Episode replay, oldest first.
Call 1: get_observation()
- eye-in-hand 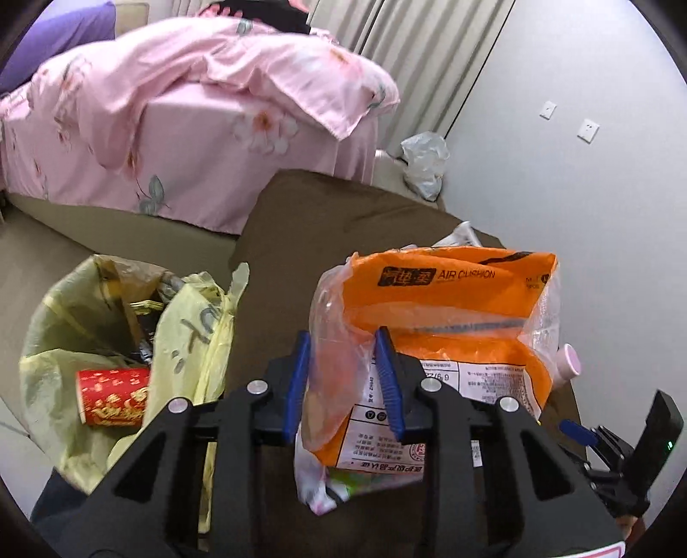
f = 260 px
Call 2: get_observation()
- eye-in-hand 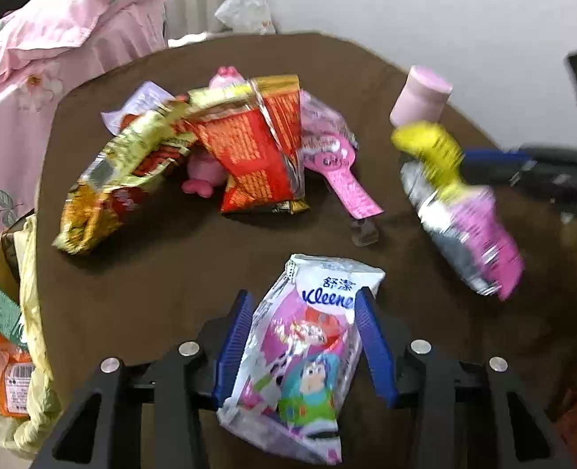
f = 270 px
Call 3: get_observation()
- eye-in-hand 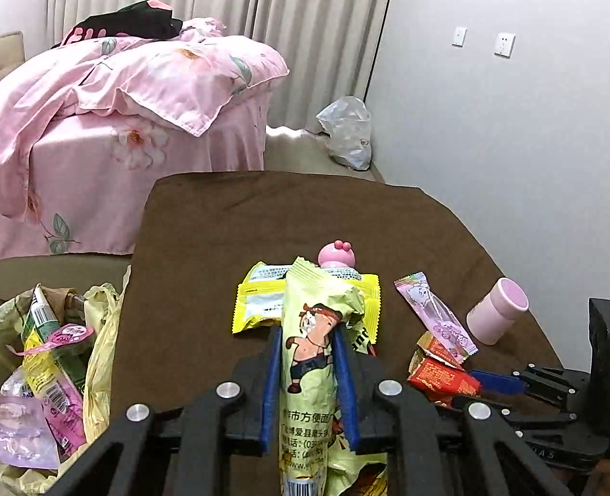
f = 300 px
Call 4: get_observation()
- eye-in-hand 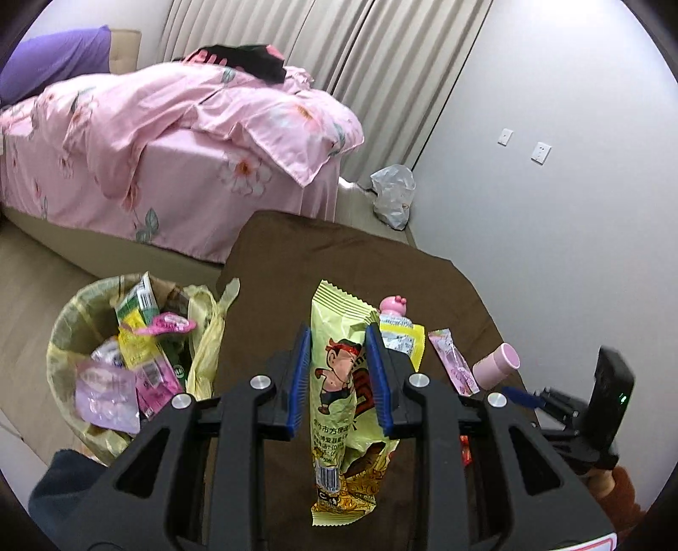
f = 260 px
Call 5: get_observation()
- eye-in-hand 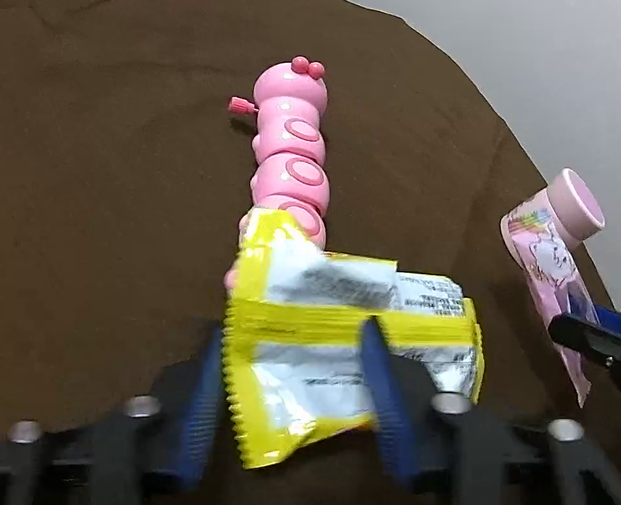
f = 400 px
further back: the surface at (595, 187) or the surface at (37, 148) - The surface at (595, 187).
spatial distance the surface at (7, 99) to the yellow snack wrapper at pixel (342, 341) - 18 centimetres.
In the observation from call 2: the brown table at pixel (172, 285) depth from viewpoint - 15 centimetres.
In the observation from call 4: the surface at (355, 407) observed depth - 11 centimetres.
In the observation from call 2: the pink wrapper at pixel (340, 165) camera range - 19 centimetres.
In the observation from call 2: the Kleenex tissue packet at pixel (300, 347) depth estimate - 12 centimetres.
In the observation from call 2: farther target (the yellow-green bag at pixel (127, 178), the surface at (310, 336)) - The yellow-green bag at pixel (127, 178).
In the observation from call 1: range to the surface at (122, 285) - 18 centimetres.
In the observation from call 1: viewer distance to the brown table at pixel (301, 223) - 27 centimetres.
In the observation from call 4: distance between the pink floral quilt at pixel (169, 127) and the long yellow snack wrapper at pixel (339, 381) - 60 centimetres.
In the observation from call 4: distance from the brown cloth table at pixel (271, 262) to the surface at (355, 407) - 26 centimetres.
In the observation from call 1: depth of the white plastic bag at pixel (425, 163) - 155 centimetres.
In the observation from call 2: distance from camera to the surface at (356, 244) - 17 centimetres.
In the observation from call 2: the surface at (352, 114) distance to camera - 26 centimetres.
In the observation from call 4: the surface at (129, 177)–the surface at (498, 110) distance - 161 centimetres.
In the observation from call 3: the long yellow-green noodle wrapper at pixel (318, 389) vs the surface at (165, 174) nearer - The long yellow-green noodle wrapper at pixel (318, 389).
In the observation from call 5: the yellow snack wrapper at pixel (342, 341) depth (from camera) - 12 centimetres.
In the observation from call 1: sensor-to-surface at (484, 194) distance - 121 centimetres.
